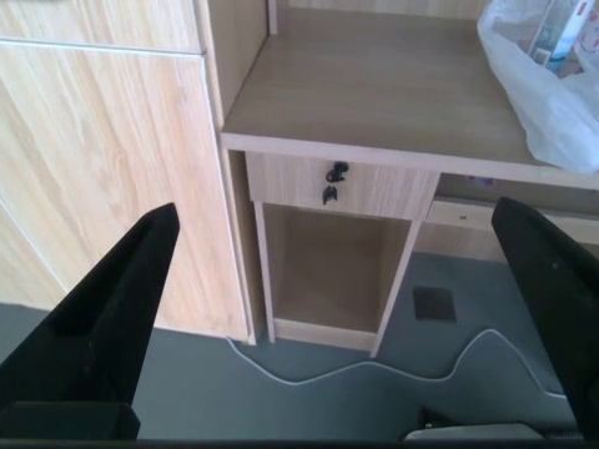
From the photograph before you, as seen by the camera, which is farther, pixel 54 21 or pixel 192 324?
pixel 192 324

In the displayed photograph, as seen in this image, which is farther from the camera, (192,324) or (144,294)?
(192,324)

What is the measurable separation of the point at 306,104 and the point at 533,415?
86.9cm

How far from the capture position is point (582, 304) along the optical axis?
0.298 ft

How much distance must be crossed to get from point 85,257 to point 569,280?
2.765 ft

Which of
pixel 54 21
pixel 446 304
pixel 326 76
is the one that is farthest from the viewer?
pixel 446 304

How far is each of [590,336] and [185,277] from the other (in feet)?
2.509

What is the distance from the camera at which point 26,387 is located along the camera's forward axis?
2.86 inches

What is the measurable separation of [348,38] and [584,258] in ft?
2.341

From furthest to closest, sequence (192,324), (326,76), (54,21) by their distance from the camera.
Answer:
(192,324), (326,76), (54,21)

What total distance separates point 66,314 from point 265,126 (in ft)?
1.622

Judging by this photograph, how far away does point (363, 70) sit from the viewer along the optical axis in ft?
2.167

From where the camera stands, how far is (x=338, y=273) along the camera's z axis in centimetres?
102.3

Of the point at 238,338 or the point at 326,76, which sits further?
the point at 238,338

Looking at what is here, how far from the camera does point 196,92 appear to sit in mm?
507

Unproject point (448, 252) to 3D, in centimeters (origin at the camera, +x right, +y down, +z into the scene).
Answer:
(41.9, 8.0, 117.6)

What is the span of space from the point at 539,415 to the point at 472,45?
81.2cm

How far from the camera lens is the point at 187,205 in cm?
65.0

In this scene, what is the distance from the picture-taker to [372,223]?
44.32 inches

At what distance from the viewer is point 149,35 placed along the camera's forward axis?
46.1cm

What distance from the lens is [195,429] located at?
2.910ft

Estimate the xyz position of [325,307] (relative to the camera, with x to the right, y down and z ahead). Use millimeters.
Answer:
(57, 195, 966)

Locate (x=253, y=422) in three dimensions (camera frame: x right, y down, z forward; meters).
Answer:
(-0.103, 0.437, 0.902)
